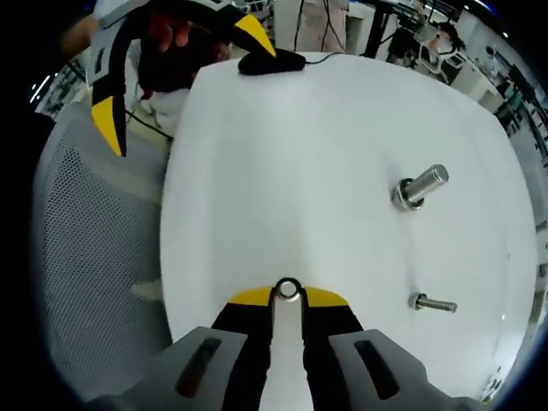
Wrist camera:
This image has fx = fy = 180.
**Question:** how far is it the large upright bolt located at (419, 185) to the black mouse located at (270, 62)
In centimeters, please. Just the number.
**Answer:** 26.7

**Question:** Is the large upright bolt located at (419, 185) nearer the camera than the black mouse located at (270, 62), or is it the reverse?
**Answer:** large upright bolt

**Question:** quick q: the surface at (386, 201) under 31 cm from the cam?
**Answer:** yes

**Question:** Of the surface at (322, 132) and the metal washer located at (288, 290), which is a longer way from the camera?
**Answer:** surface at (322, 132)

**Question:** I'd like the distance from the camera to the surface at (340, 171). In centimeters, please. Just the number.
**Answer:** 17.8

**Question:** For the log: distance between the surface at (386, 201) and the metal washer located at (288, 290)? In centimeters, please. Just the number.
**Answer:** 13.2

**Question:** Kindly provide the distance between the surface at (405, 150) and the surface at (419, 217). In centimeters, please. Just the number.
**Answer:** 9.0

